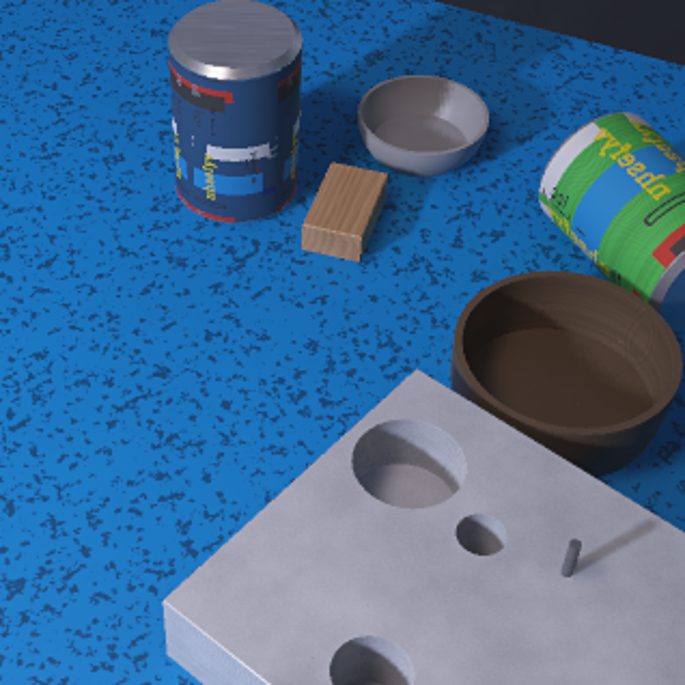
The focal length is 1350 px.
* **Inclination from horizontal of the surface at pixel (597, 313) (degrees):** 86
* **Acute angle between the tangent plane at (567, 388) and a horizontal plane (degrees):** 0
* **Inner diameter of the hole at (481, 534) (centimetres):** 2.3
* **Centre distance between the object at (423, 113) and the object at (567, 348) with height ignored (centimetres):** 21.7
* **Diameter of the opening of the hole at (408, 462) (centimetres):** 5.3
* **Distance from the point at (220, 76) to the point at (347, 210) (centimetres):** 11.3
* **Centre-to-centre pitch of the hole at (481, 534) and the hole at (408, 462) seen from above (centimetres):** 4.9
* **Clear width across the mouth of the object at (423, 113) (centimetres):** 7.5
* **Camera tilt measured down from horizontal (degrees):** 47
